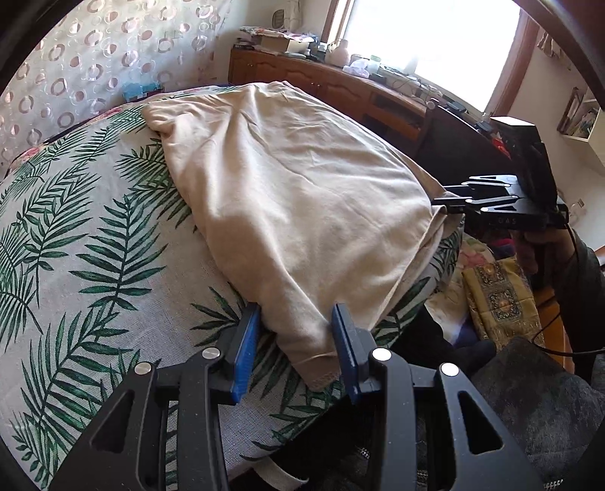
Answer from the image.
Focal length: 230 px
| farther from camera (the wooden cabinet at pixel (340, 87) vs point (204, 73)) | point (204, 73) |
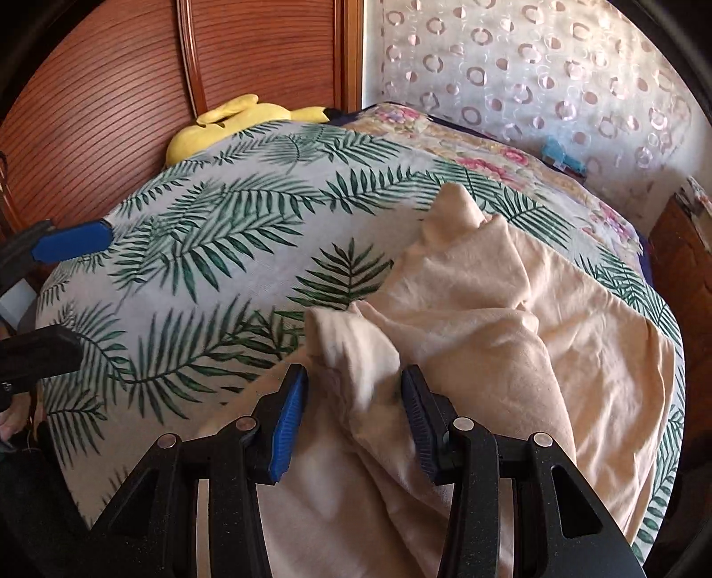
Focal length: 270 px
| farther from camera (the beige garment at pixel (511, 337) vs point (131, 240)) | point (131, 240) |
